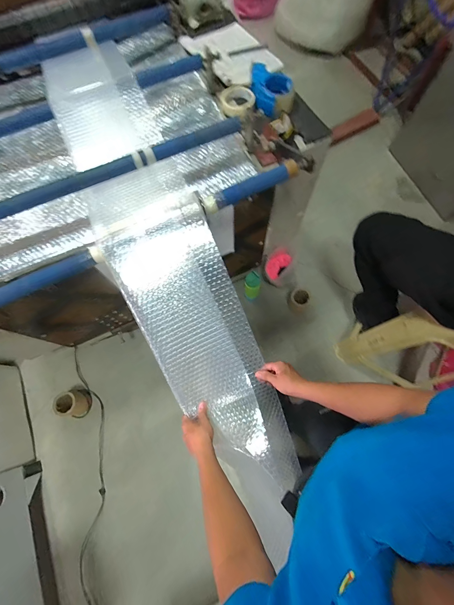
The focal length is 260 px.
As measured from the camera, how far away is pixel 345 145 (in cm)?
162.7

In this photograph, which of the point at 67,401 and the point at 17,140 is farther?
the point at 67,401

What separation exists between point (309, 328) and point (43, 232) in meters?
1.135

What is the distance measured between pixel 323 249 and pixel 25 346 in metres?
1.593

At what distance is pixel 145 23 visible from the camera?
0.859 m

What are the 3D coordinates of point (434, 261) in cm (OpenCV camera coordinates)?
(54.7, -10.8, 68.8)

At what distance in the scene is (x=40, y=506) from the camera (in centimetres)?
112.1

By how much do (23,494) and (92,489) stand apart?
0.254 m

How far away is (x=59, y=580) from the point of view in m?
1.038

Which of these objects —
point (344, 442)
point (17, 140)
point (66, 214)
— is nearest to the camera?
point (344, 442)

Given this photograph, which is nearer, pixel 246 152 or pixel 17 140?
pixel 246 152

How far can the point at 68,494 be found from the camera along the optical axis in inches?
44.08

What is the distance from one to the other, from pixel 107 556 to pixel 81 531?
0.147 metres

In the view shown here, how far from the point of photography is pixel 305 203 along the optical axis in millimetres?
956

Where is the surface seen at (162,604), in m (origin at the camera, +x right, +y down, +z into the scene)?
(-0.254, 1.187, 1.022)

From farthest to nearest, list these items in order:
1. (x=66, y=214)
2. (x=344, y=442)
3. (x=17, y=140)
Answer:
1. (x=17, y=140)
2. (x=66, y=214)
3. (x=344, y=442)

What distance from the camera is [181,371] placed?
60.1 cm

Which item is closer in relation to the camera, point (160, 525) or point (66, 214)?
point (66, 214)

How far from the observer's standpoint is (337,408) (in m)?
0.474

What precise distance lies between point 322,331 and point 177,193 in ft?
3.175

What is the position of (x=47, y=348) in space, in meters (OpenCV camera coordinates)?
(-0.879, 0.225, 1.273)

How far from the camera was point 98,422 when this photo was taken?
1.208 metres

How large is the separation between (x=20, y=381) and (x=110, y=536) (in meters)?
0.795
